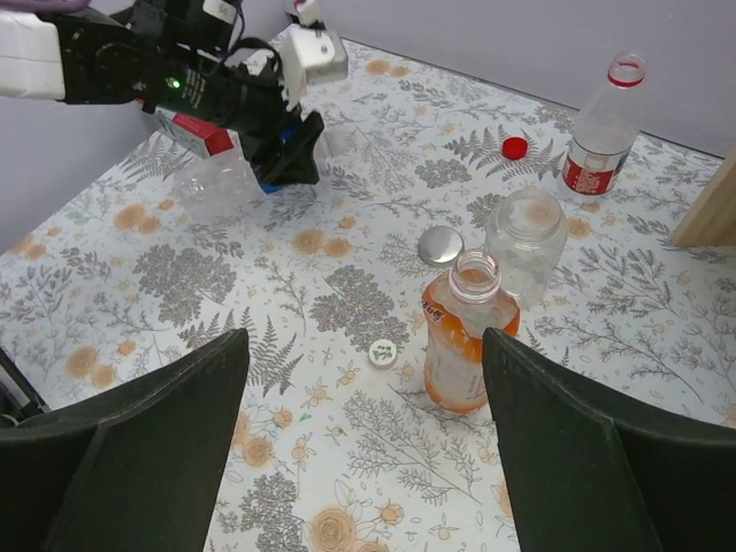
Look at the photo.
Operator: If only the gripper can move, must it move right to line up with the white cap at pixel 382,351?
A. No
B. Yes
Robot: B. Yes
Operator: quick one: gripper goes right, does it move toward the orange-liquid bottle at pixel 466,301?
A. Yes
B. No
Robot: A. Yes
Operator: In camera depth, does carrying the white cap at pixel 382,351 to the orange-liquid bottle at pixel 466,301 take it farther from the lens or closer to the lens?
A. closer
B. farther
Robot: A. closer
